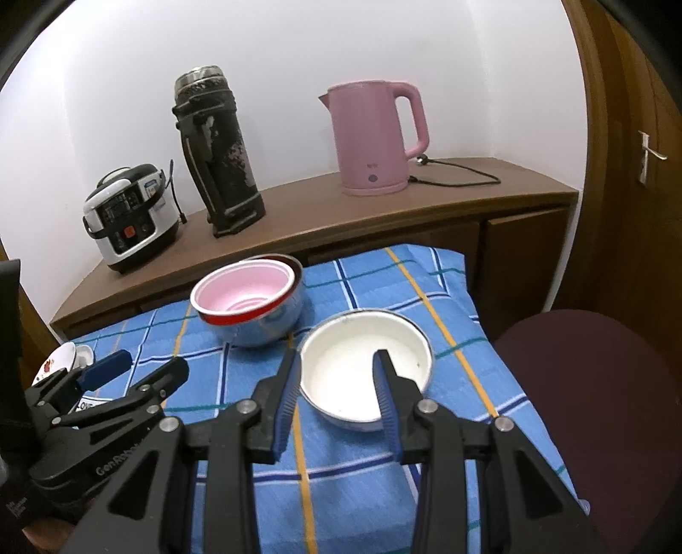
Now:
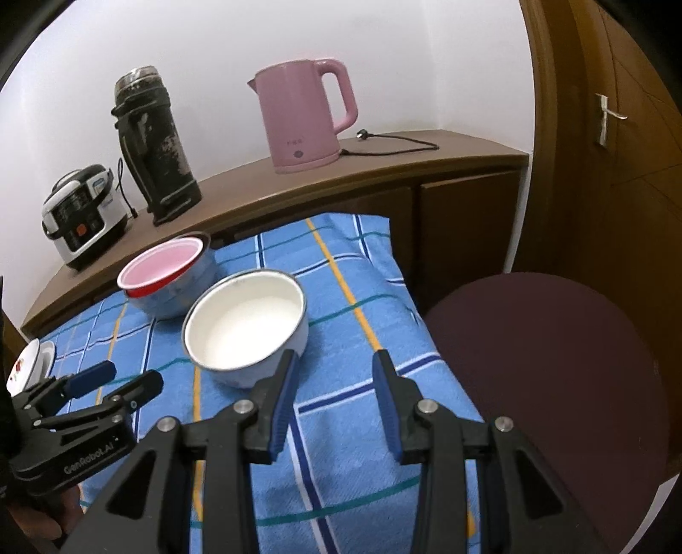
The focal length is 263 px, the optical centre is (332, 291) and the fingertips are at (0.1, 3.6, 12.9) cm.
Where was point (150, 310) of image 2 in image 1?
[228, 336]
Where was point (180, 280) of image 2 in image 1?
[274, 311]
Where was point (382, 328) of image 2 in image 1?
[482, 372]
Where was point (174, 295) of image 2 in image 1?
[262, 325]
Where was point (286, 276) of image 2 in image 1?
[403, 320]
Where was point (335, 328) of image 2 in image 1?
[439, 370]
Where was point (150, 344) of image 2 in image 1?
[225, 373]
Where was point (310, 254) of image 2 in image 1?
[401, 290]
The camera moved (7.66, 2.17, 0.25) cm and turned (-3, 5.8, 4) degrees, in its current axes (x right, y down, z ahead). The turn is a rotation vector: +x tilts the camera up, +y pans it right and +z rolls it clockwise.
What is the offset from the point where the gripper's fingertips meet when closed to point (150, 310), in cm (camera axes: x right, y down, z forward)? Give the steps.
In image 1: (228, 336)
Lens distortion: too large to triangulate
Estimated depth ≈ 23.3 cm
Right of the camera ≈ -19.7 cm
Down from the camera ≈ 2.0 cm
From the fingertips = (right, down, depth) - fingertips = (-19.7, 2.0, 23.3) - (0.1, 3.6, 12.9) = (-19.8, -1.6, 10.4) cm
If I closed now, would that point be between the fingertips? no
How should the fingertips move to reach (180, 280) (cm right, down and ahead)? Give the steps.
In image 1: (274, 311)
Lens distortion: too large to triangulate
Estimated depth ≈ 22.9 cm
Right of the camera ≈ -15.1 cm
Down from the camera ≈ -1.1 cm
From the fingertips = (right, down, depth) - fingertips = (-15.1, -1.1, 22.9) - (0.1, 3.6, 12.9) = (-15.2, -4.7, 10.0) cm
If I closed now, would that point be between the fingertips? no
